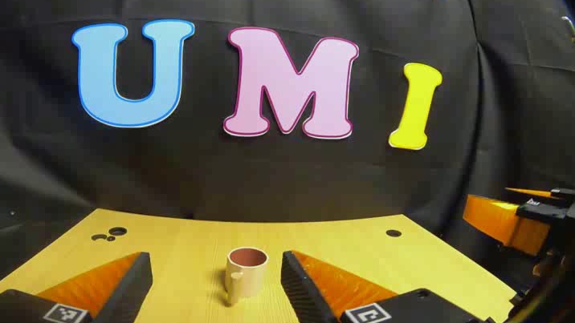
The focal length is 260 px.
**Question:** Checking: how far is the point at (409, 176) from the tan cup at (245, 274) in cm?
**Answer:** 67.0 cm

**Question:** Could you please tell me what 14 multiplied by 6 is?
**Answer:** 14 multiplied by 6 is 84.

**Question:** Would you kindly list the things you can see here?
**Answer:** Mug, table, three large letters, black backdrop, gripper fingers, square markers

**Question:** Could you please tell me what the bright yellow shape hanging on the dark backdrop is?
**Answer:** The letter I

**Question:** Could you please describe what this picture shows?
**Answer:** A gripper with orange-lined fingers reaches toward a small tan mug on a yellow wooden table, with the colorful letters U, M and I on a black backdrop behind it.

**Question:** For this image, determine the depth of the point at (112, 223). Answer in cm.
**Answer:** 59.3 cm

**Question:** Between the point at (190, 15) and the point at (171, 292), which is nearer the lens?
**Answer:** the point at (171, 292)

